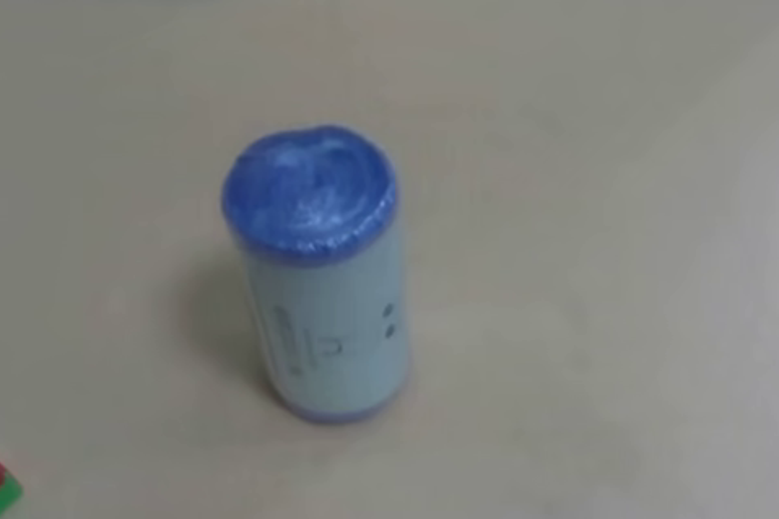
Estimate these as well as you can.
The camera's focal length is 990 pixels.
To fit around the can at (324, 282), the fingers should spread 5.9 cm.
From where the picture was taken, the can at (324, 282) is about 36.3 cm away.
